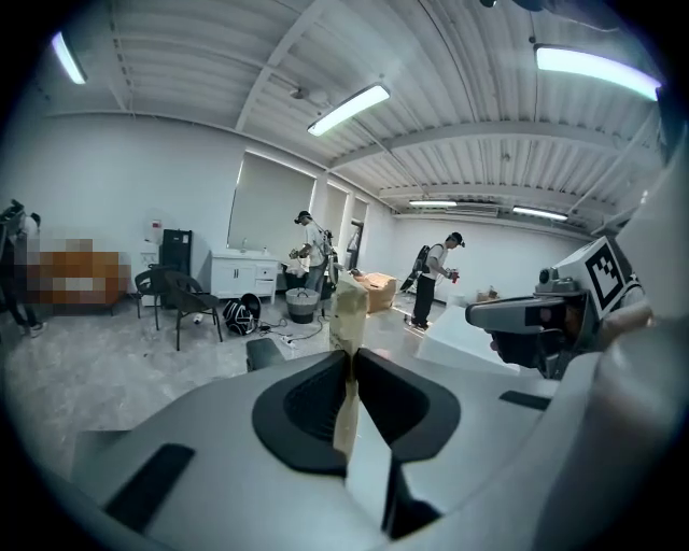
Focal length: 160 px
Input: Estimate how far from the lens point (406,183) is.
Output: 3.43 m.
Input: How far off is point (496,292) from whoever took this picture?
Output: 3.04 m.
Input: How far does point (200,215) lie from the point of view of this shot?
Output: 1.85 m.
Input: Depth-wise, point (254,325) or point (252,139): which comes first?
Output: Point (254,325).
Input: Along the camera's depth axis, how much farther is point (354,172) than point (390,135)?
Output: 1.46 m.
